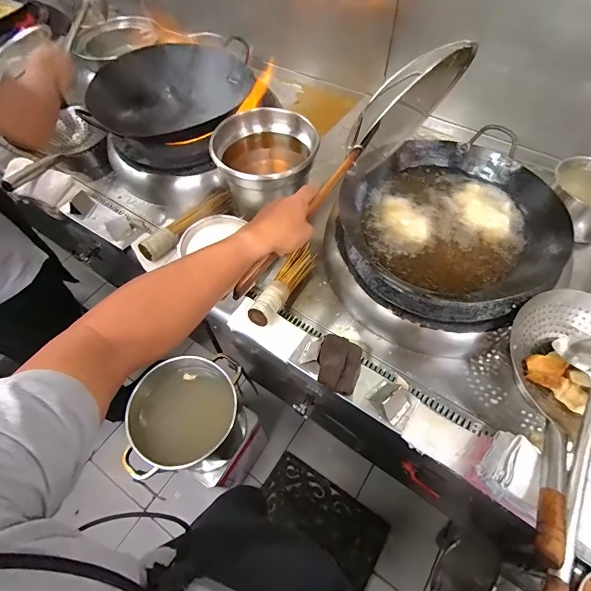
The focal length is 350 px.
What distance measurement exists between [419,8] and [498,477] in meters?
1.14

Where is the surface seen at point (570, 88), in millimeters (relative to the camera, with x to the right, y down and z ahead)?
(823, -618, 1061)

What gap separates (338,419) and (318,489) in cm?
25.2

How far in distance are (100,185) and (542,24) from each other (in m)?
1.33

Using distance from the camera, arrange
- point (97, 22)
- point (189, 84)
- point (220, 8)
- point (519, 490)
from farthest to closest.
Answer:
1. point (220, 8)
2. point (97, 22)
3. point (189, 84)
4. point (519, 490)

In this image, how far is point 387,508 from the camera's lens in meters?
1.23

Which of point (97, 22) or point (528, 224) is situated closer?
point (528, 224)

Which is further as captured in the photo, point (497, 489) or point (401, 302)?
point (401, 302)

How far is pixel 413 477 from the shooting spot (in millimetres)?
763

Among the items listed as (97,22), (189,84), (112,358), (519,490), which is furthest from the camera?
(97,22)

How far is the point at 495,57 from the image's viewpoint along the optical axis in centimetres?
104.9

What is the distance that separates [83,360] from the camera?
1.083 feet

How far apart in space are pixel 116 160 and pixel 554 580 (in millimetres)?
1307

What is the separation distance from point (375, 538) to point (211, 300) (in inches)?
46.10

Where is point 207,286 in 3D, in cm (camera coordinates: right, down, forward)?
(-10.2, -1.0, 41.4)

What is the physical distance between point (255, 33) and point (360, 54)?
0.65m

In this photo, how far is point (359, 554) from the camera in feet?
3.84

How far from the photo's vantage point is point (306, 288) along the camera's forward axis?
879 millimetres

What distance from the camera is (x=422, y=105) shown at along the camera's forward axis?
2.445ft

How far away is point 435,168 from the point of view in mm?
840

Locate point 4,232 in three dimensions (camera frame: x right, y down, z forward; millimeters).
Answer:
(-542, -118, 662)

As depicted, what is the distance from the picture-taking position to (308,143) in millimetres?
785

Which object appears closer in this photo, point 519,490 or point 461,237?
point 519,490
